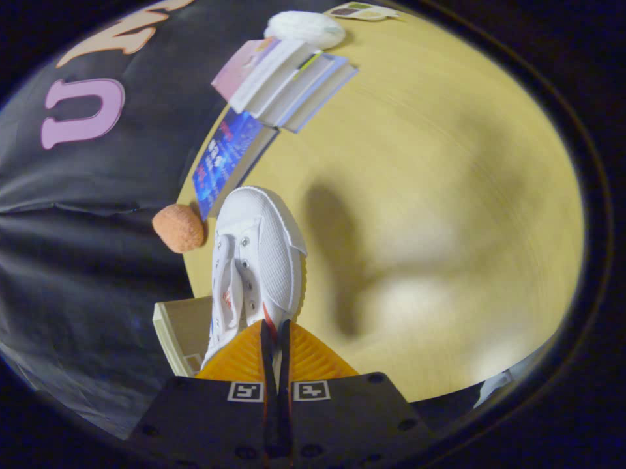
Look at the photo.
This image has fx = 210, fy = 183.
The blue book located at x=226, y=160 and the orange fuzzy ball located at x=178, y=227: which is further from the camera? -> That's the orange fuzzy ball.
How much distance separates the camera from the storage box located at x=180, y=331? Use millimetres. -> The storage box located at x=180, y=331 sits about 258 mm away.
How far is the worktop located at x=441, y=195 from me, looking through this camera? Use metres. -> Its depth is about 0.197 m.
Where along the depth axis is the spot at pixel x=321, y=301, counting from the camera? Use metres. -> Its depth is about 0.302 m.
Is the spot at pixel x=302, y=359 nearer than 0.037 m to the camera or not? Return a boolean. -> False
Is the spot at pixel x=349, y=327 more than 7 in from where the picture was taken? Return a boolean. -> True
